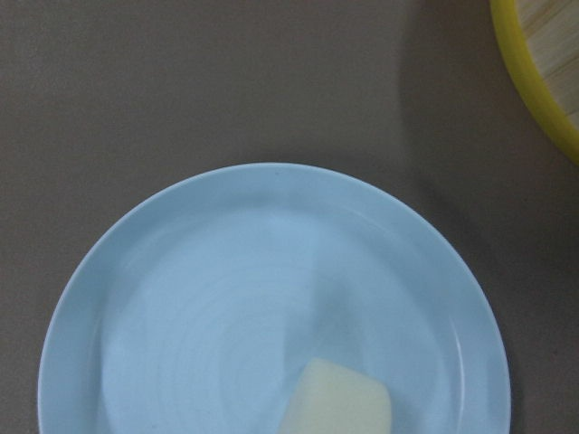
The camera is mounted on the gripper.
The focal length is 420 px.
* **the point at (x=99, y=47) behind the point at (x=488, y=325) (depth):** 3.2 cm
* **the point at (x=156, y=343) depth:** 18.4 cm
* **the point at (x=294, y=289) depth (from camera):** 18.4 cm
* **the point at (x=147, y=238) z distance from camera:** 18.0 cm
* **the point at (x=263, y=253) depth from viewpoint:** 18.5 cm
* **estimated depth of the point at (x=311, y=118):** 19.1 cm
